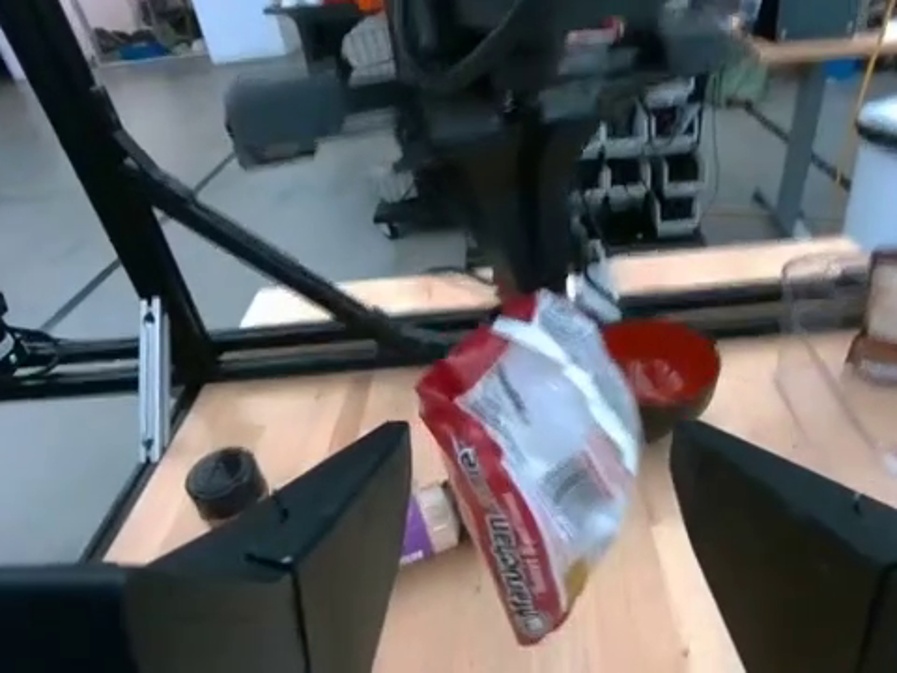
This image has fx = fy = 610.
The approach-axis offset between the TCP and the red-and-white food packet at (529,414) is 87 mm.
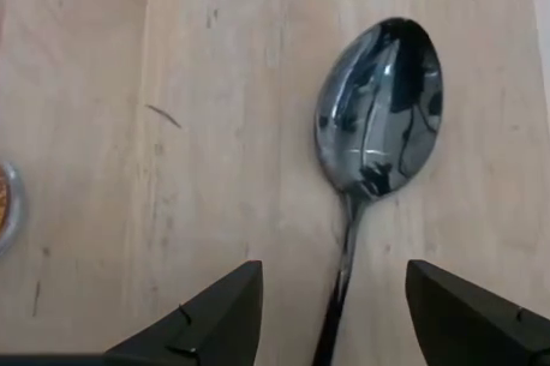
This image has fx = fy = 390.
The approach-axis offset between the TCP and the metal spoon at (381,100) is 22 mm.
